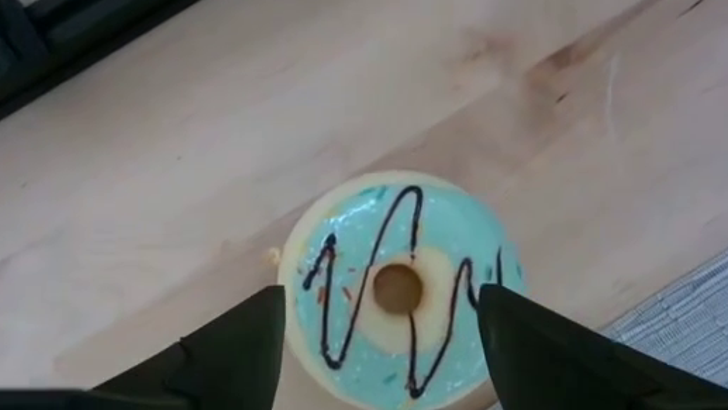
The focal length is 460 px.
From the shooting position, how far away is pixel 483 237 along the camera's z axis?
150mm

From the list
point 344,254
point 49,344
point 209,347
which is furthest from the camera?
point 49,344

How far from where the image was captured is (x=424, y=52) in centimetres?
18.7

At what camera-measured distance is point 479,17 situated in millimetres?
190

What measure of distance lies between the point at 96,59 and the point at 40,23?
0.071 feet

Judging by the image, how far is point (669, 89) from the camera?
0.19m

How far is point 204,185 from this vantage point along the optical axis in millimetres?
179

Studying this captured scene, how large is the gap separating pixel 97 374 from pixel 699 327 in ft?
0.76

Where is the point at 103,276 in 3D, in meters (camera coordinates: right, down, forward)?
(-0.103, 0.028, 0.173)

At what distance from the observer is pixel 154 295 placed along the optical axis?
0.17 meters

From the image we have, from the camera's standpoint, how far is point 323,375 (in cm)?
14.3

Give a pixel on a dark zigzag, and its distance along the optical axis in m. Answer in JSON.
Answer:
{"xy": [413, 351], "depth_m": 0.144}

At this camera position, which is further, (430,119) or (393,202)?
(430,119)

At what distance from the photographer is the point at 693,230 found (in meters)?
0.18

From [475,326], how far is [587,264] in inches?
2.43

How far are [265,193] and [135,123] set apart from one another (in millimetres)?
61

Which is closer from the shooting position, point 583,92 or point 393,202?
point 393,202

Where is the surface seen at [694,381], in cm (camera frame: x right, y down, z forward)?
(4.6, 2.4, 6.3)
